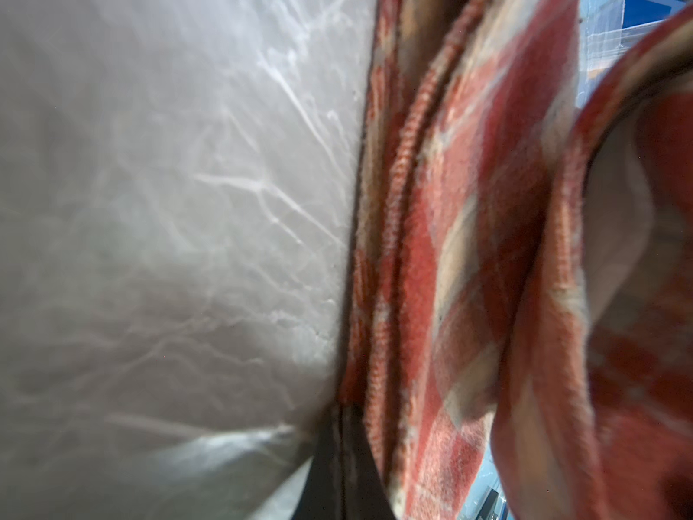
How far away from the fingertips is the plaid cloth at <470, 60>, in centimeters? 10.4 cm
